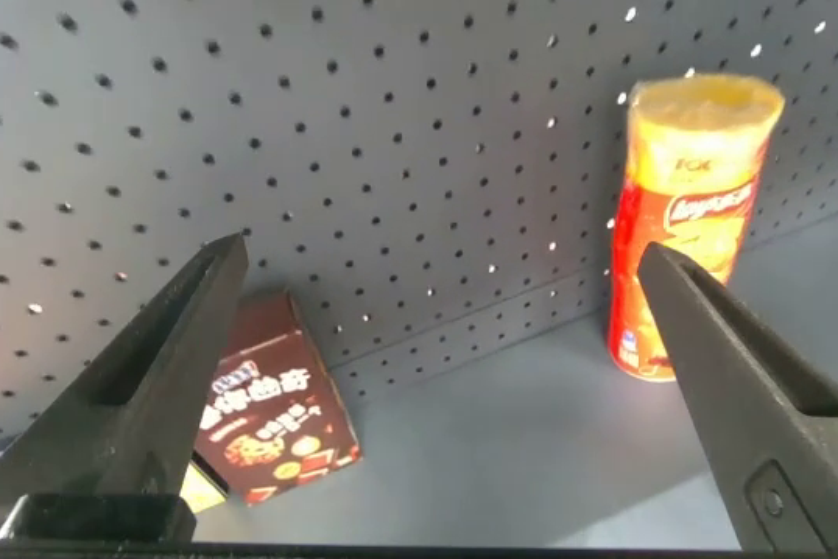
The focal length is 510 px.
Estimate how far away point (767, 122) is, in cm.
25.0
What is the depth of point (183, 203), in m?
0.270
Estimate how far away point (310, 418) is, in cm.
33.3
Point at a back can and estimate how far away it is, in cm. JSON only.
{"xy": [683, 232], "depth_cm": 29.8}
